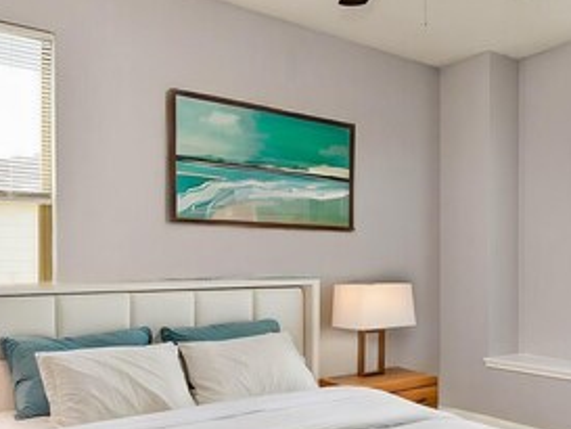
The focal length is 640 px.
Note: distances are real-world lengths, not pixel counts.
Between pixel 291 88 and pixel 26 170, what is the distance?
169 centimetres

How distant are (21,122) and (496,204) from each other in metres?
3.06

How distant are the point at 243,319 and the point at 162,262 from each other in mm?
562

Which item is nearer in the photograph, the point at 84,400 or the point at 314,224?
the point at 84,400

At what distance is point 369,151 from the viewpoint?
4625 millimetres

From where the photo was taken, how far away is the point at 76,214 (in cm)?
352

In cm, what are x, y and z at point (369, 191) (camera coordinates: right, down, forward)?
(62, -16, 460)

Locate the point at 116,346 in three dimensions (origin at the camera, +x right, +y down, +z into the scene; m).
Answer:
(-0.79, 0.64, 3.18)

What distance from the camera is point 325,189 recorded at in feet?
14.3

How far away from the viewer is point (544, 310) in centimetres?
440

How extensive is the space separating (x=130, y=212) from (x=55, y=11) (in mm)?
1069

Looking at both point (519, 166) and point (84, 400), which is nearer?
point (84, 400)

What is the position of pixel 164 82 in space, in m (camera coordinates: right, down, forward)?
(-0.65, -0.73, 3.84)

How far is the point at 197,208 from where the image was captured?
388cm

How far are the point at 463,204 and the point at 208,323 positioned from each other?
86.4 inches

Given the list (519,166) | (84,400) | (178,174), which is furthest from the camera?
(519,166)

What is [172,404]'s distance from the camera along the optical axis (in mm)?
2900

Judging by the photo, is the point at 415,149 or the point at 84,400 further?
the point at 415,149

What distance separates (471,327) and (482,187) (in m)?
1.05

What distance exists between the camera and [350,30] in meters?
4.40

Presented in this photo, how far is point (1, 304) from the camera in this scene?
3.16 m

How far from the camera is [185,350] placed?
325cm

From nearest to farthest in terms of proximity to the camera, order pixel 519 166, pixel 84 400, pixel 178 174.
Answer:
1. pixel 84 400
2. pixel 178 174
3. pixel 519 166
